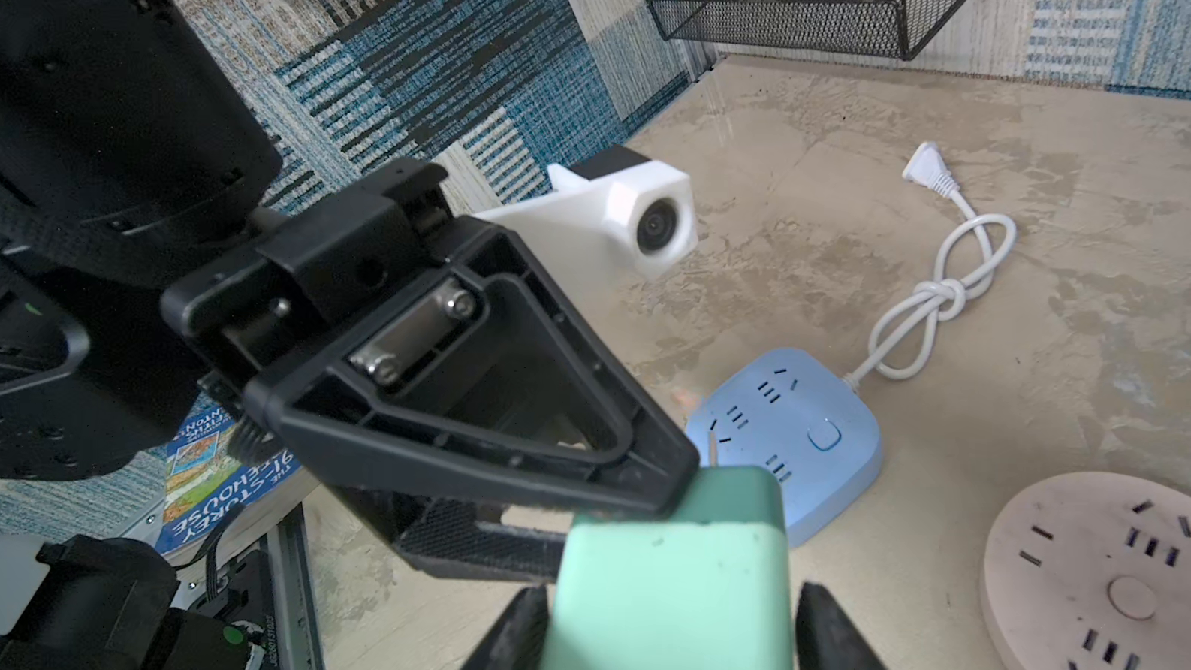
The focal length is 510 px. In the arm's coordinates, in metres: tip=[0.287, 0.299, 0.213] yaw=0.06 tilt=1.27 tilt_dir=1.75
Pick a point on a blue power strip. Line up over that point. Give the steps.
Blue power strip: pixel (794, 433)
Going straight down, the gripper lands at: (674, 622)
Error right in the picture ≈ 0.014 m
Error up in the picture ≈ 0.137 m
Picture right, in the arm's axes = (cos(yaw), sin(yaw)) = (cos(0.06), sin(0.06)) = (0.998, 0.060)
Picture up, in the arm's axes = (-sin(yaw), cos(yaw)) = (-0.060, 0.998)
Move = error right × picture right + error up × picture up = 0.014 × (0.998, 0.060) + 0.137 × (-0.060, 0.998) = (0.006, 0.138) m
New position = tip + move = (0.287, 0.299) + (0.006, 0.138) = (0.293, 0.437) m
Length of the move = √(0.006² + 0.138²) = 0.138 m
Lined up already (within 0.02 m)? 0.138 ≥ 0.02, so no
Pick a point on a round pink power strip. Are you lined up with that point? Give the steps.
Round pink power strip: pixel (1152, 619)
Going straight down, the gripper lands at: (674, 622)
Error right in the picture ≈ 0.133 m
Error up in the picture ≈ 0.034 m
Picture right, in the arm's axes = (cos(yaw), sin(yaw)) = (cos(0.06), sin(0.06)) = (0.998, 0.060)
Picture up, in the arm's axes = (-sin(yaw), cos(yaw)) = (-0.060, 0.998)
Move = error right × picture right + error up × picture up = 0.133 × (0.998, 0.060) + 0.034 × (-0.060, 0.998) = (0.131, 0.042) m
New position = tip + move = (0.287, 0.299) + (0.131, 0.042) = (0.418, 0.341) m
Length of the move = √(0.131² + 0.042²) = 0.138 m
Lined up (within 0.02 m)? 0.138 ≥ 0.02, so no
